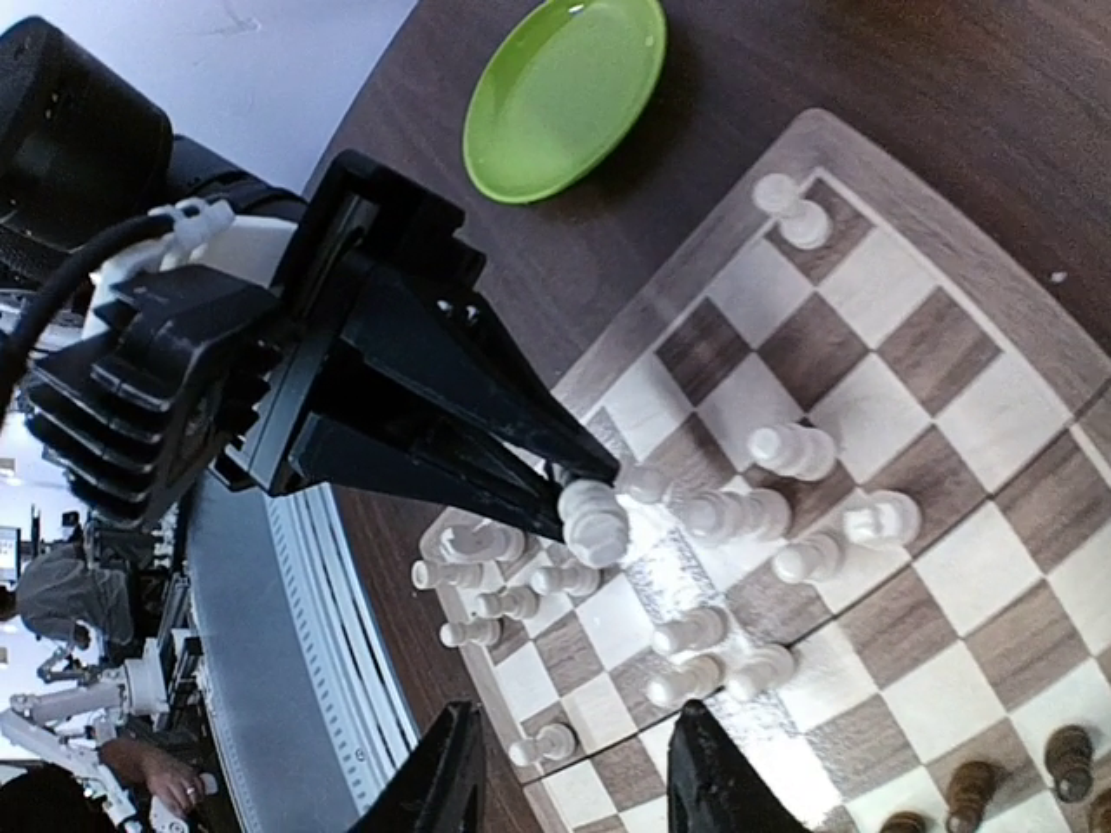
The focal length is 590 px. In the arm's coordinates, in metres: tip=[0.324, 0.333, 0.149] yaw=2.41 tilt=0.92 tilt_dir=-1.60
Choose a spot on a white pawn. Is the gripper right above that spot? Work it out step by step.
White pawn: pixel (804, 221)
Where the gripper would land: (793, 634)
Gap right in the image ~ 0.024 m
Gap up in the image ~ 0.130 m
Image right, in the arm's axes = (cos(yaw), sin(yaw)) = (cos(2.41), sin(2.41)) = (-0.744, 0.668)
Image up, in the arm's axes = (-sin(yaw), cos(yaw)) = (-0.668, -0.744)
Move = gap right * image right + gap up * image up = 0.024 * (-0.744, 0.668) + 0.130 * (-0.668, -0.744) = (-0.105, -0.081) m
New position = tip + move = (0.324, 0.333) + (-0.105, -0.081) = (0.219, 0.252) m
Length of the move = sqrt((-0.105)**2 + (-0.081)**2) = 0.133 m
Lined up (within 0.02 m)? 0.133 >= 0.02, so no
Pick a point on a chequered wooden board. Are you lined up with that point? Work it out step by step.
Chequered wooden board: pixel (950, 649)
Where the gripper would land: (793, 634)
Gap right in the image ~ 0.051 m
Gap up in the image ~ -0.006 m
Image right, in the arm's axes = (cos(yaw), sin(yaw)) = (cos(2.41), sin(2.41)) = (-0.744, 0.668)
Image up, in the arm's axes = (-sin(yaw), cos(yaw)) = (-0.668, -0.744)
Move = gap right * image right + gap up * image up = 0.051 * (-0.744, 0.668) + (-0.006) * (-0.668, -0.744) = (-0.034, 0.039) m
New position = tip + move = (0.324, 0.333) + (-0.034, 0.039) = (0.290, 0.372) m
Length of the move = sqrt((-0.034)**2 + 0.039**2) = 0.052 m
Lined up (within 0.02 m)? 0.052 >= 0.02, so no
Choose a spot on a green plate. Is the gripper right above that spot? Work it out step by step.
Green plate: pixel (568, 82)
Where the gripper would land: (793, 634)
Gap right in the image ~ -0.094 m
Gap up in the image ~ 0.288 m
Image right, in the arm's axes = (cos(yaw), sin(yaw)) = (cos(2.41), sin(2.41)) = (-0.744, 0.668)
Image up, in the arm's axes = (-sin(yaw), cos(yaw)) = (-0.668, -0.744)
Move = gap right * image right + gap up * image up = -0.094 * (-0.744, 0.668) + 0.288 * (-0.668, -0.744) = (-0.122, -0.277) m
New position = tip + move = (0.324, 0.333) + (-0.122, -0.277) = (0.202, 0.056) m
Length of the move = sqrt((-0.122)**2 + (-0.277)**2) = 0.303 m
Lined up (within 0.02 m)? 0.303 >= 0.02, so no
